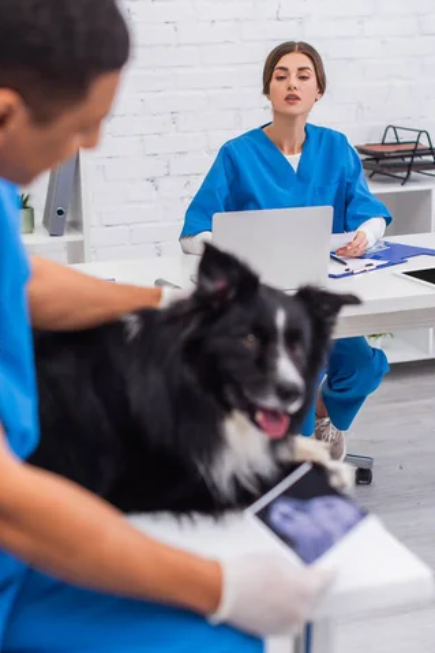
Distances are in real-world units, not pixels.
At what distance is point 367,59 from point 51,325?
2643mm

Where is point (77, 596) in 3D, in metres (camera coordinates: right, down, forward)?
(-0.15, 0.29, 0.98)

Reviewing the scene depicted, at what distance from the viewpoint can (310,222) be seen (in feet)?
6.26

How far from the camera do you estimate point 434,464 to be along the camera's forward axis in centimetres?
271

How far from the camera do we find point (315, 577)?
2.96 feet

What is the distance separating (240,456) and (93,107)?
1.53 feet

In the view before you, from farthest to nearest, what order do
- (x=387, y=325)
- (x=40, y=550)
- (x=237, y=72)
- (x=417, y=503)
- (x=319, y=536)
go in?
(x=237, y=72) → (x=417, y=503) → (x=387, y=325) → (x=319, y=536) → (x=40, y=550)

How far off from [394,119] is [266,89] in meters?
1.15

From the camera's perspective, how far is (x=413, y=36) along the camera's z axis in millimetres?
3508

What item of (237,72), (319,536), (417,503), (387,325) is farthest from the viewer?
(237,72)

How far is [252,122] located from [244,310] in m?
2.40

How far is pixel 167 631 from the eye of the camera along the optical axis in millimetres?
907

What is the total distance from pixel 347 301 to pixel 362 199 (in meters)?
1.43

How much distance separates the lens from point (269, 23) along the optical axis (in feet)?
10.9

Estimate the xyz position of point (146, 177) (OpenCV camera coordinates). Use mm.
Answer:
(-261, -547, 3319)

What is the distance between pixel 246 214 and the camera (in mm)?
1878

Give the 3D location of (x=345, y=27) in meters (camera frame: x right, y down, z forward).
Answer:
(0.48, -1.13, 3.42)

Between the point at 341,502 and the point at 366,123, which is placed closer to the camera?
the point at 341,502

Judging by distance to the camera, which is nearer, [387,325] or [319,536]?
[319,536]

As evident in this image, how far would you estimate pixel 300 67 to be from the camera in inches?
98.4

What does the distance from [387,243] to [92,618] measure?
1.75 m

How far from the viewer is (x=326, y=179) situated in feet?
8.29

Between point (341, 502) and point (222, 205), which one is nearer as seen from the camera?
point (341, 502)
